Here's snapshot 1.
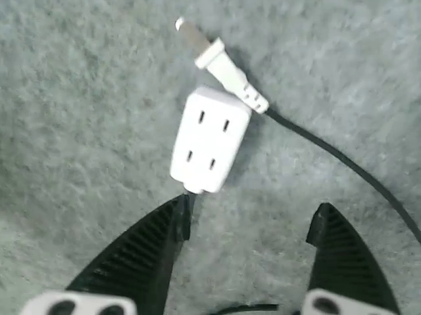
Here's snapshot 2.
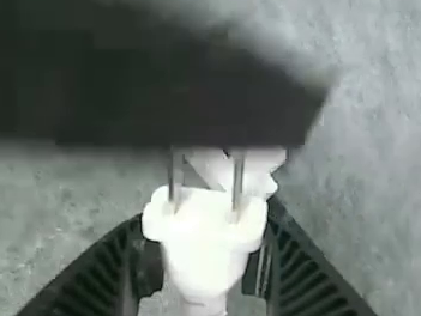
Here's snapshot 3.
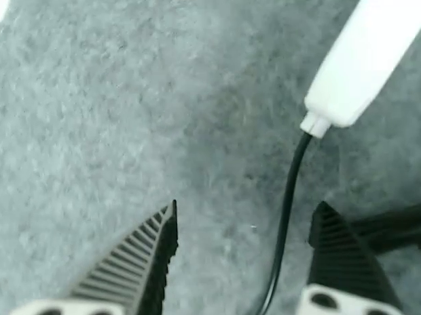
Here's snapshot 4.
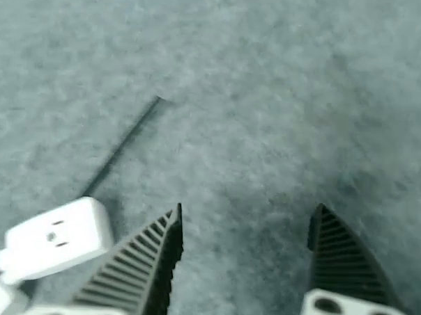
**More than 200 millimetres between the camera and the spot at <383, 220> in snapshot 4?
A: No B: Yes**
A

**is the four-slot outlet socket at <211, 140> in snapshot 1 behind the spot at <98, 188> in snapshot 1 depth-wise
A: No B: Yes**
A

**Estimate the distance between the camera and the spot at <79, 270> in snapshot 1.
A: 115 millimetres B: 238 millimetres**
B

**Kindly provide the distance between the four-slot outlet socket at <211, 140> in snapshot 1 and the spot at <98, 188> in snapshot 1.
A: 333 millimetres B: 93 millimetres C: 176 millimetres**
B

